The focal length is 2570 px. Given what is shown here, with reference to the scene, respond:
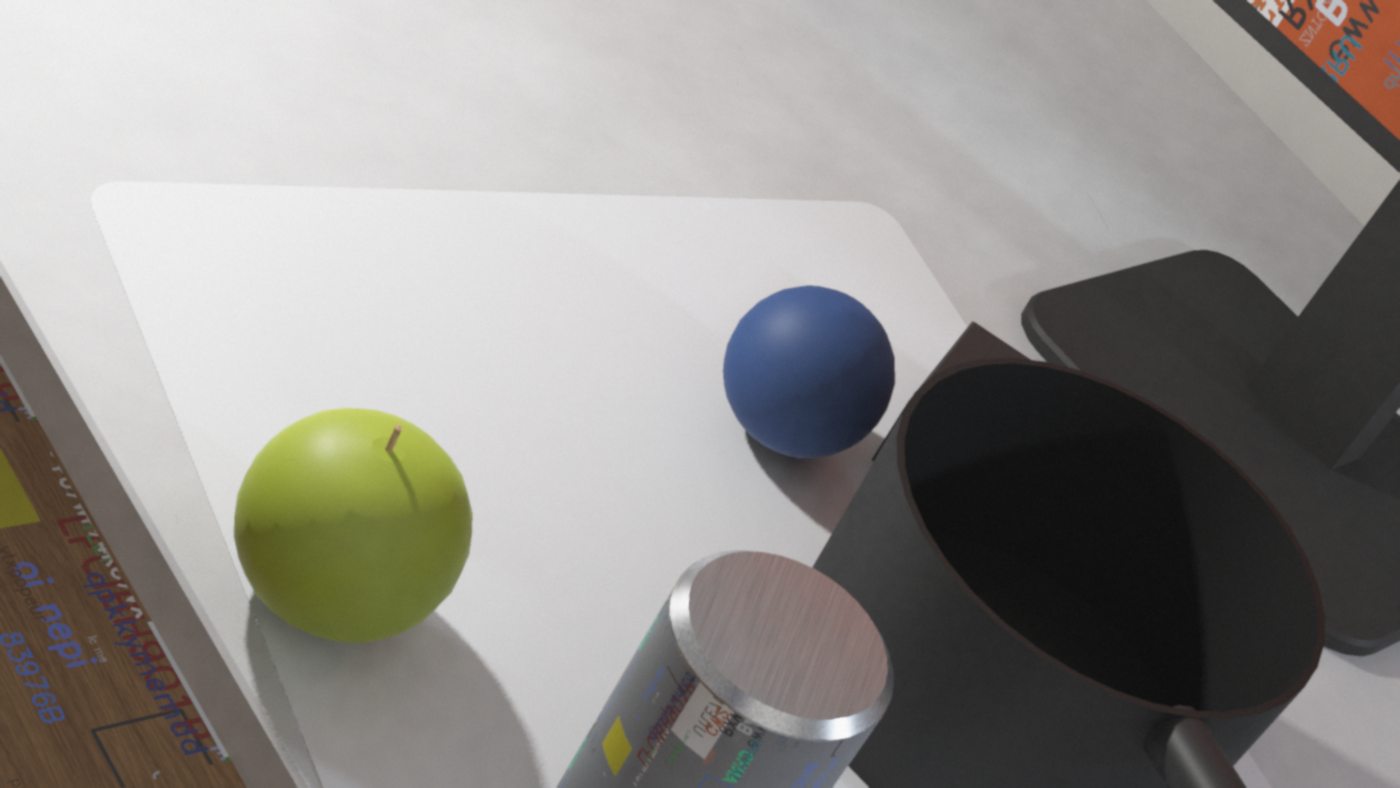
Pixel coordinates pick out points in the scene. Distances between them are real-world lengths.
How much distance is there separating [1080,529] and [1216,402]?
17.6cm

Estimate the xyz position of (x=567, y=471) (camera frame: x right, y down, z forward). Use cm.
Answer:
(-4.9, 2.9, 95.8)

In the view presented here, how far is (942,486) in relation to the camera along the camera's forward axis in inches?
39.12

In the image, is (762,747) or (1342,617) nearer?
(762,747)

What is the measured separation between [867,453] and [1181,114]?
0.412 metres

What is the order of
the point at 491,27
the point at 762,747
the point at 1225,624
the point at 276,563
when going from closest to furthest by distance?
1. the point at 762,747
2. the point at 276,563
3. the point at 1225,624
4. the point at 491,27

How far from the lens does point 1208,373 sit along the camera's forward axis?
3.835 ft

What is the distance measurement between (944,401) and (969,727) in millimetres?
137

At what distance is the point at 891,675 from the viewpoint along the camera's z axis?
78.3 centimetres

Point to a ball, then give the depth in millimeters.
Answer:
(809, 371), 971 millimeters

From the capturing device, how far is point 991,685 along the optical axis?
85.3 centimetres

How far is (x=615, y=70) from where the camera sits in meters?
1.171

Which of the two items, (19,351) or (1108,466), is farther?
(1108,466)

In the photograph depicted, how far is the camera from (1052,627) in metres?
1.000

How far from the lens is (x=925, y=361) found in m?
1.103

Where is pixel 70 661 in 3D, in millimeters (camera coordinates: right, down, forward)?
(-414, 176, 1690)

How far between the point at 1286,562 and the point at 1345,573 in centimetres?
16.5

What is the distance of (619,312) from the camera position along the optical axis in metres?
1.041
